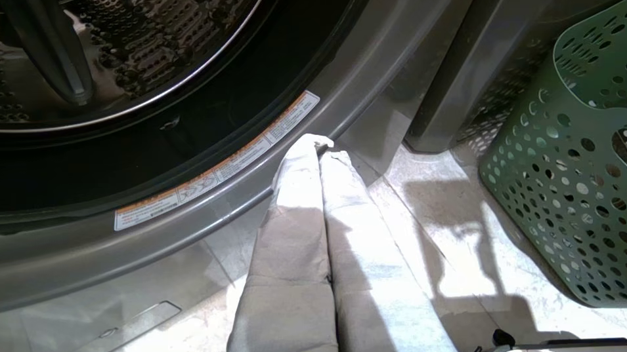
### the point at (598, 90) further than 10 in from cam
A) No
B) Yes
B)

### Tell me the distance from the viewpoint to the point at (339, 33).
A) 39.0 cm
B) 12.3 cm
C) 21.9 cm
A)

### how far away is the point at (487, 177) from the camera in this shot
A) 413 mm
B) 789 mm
B)

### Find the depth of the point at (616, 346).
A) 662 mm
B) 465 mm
B)

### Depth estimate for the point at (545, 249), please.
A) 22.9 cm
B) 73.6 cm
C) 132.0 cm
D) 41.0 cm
B)

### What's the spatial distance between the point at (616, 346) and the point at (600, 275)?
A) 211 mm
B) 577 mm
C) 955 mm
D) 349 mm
A)

